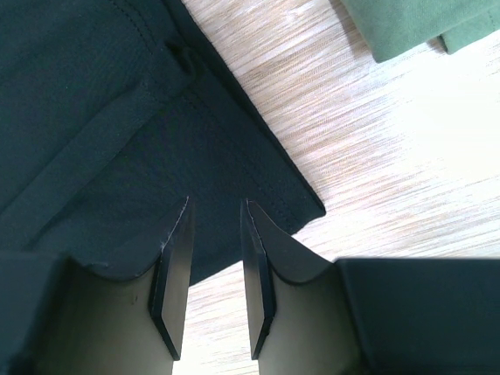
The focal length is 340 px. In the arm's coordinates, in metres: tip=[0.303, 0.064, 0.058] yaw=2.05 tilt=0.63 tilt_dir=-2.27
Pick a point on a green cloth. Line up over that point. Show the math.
Green cloth: pixel (404, 1)
Going straight down, the gripper lands at: (238, 173)
Error right in the image ~ 0.065 m
Error up in the image ~ 0.081 m
Image right, in the arm's axes = (cos(yaw), sin(yaw)) = (cos(2.05), sin(2.05)) = (-0.461, 0.887)
Image up, in the arm's axes = (-sin(yaw), cos(yaw)) = (-0.887, -0.461)
Move = error right * image right + error up * image up = 0.065 * (-0.461, 0.887) + 0.081 * (-0.887, -0.461) = (-0.102, 0.020) m
Target = tip + move = (0.303, 0.064) + (-0.102, 0.020) = (0.201, 0.084) m
Length of the move = sqrt((-0.102)**2 + 0.020**2) = 0.104 m
Lined up already (within 0.02 m)? 0.104 >= 0.02, so no
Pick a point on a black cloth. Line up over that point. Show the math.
Black cloth: pixel (93, 110)
Going straight down, the gripper lands at: (238, 173)
Error right in the image ~ -0.087 m
Error up in the image ~ 0.032 m
Image right, in the arm's axes = (cos(yaw), sin(yaw)) = (cos(2.05), sin(2.05)) = (-0.461, 0.887)
Image up, in the arm's axes = (-sin(yaw), cos(yaw)) = (-0.887, -0.461)
Move = error right * image right + error up * image up = -0.087 * (-0.461, 0.887) + 0.032 * (-0.887, -0.461) = (0.012, -0.092) m
Target = tip + move = (0.303, 0.064) + (0.012, -0.092) = (0.315, -0.028) m
Length of the move = sqrt(0.012**2 + (-0.092)**2) = 0.093 m
Lined up already (within 0.02 m)? 0.093 >= 0.02, so no
